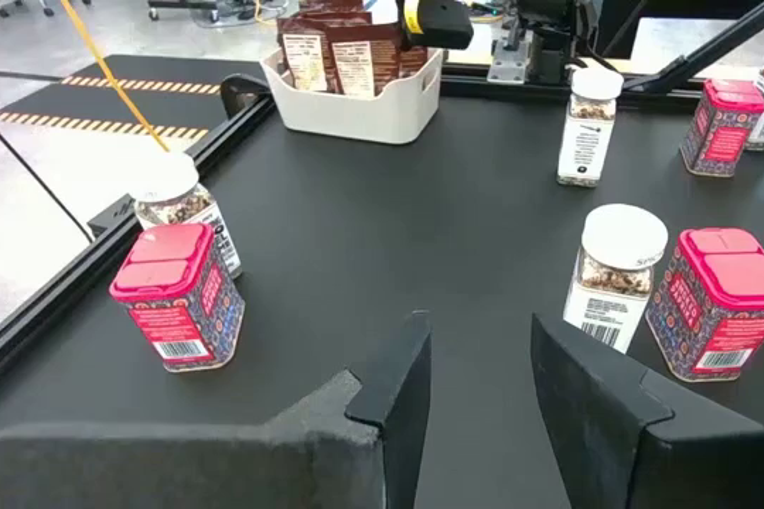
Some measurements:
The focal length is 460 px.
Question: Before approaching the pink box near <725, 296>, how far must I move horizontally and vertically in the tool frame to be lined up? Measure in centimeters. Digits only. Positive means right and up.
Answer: +15.1, -5.1

